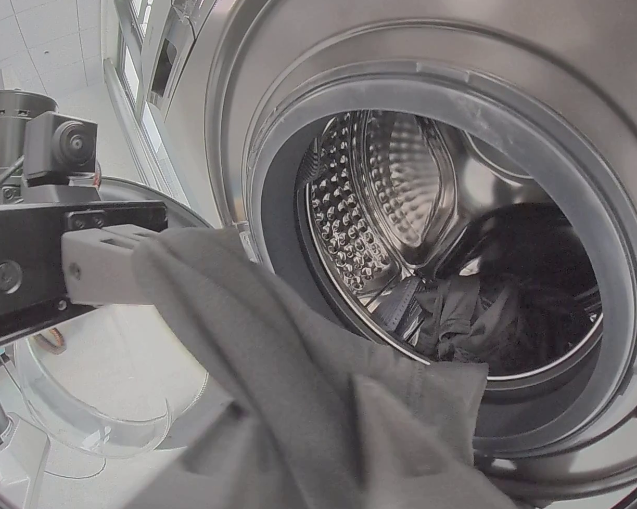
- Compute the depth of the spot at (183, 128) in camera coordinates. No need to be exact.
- 11 in
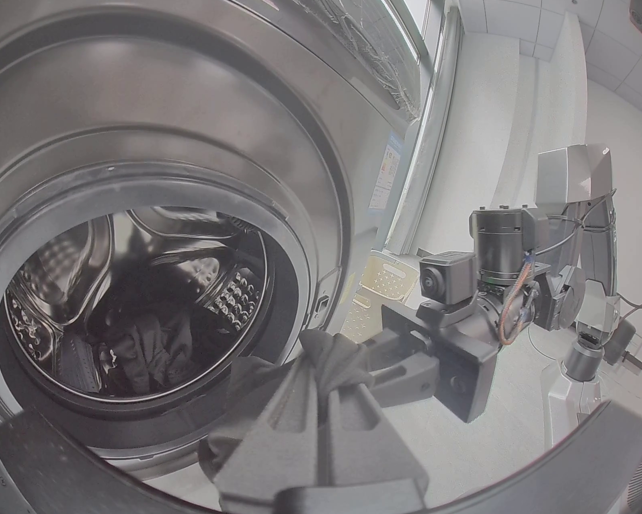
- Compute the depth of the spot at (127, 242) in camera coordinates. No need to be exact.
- 11 in
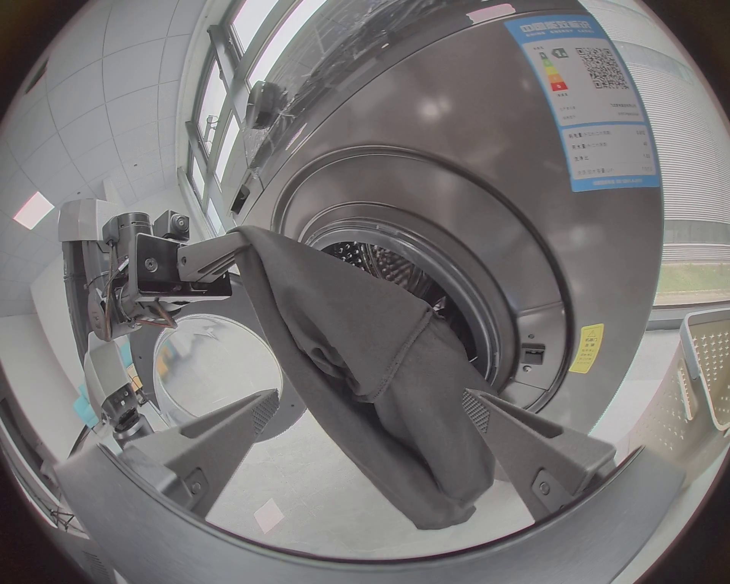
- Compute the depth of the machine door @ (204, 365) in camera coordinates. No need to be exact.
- 13 in
